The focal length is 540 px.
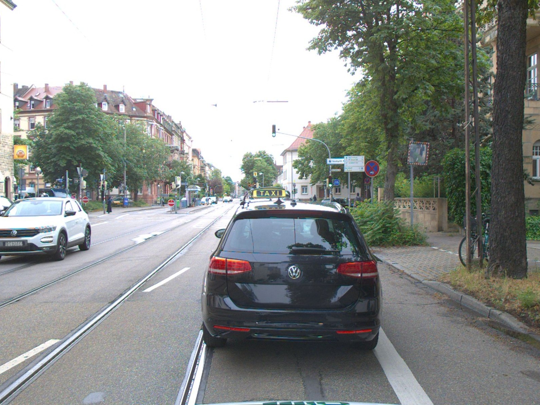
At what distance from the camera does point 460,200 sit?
2034 cm

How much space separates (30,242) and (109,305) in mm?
6343

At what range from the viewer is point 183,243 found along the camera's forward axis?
59.5ft

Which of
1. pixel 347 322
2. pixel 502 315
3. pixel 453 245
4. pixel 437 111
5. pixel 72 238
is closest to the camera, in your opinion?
pixel 347 322

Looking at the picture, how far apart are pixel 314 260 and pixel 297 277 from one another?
20 cm

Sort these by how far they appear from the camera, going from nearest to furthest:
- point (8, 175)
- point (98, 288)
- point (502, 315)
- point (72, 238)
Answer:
point (502, 315), point (98, 288), point (72, 238), point (8, 175)

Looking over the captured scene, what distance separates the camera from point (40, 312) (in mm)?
7296

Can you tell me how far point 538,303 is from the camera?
7553mm

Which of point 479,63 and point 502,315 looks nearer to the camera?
point 502,315

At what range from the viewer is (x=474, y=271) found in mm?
9689

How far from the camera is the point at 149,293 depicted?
8.52 m

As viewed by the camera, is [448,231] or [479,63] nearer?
[479,63]

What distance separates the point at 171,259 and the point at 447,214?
14146mm

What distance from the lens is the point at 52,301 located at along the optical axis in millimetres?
7990

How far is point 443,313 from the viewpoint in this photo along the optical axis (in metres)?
7.67

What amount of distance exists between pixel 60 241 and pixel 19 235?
0.96 m

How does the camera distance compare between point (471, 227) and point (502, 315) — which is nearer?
point (502, 315)

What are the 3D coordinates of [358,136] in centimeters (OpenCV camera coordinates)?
(752, -536, 4612)

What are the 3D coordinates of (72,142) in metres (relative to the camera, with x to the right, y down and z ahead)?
(-21.21, -6.12, 58.73)

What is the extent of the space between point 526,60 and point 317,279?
6683 mm

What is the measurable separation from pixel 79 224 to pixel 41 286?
18.9ft

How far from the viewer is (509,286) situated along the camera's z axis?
8.49 m

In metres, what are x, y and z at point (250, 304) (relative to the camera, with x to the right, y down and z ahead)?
(-0.16, 0.84, 4.73)
